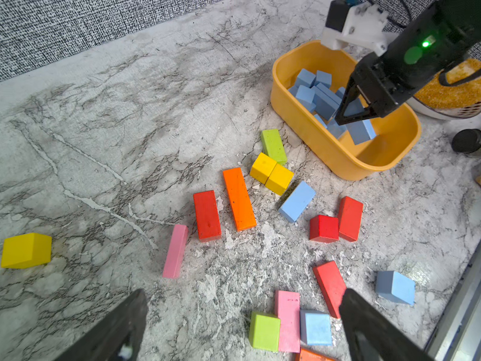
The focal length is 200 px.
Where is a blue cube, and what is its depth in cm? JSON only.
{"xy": [316, 327], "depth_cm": 22.9}
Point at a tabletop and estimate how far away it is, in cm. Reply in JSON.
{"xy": [71, 157], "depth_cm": 29.6}
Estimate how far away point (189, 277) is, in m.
0.26
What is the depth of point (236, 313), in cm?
25.0
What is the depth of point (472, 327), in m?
0.28
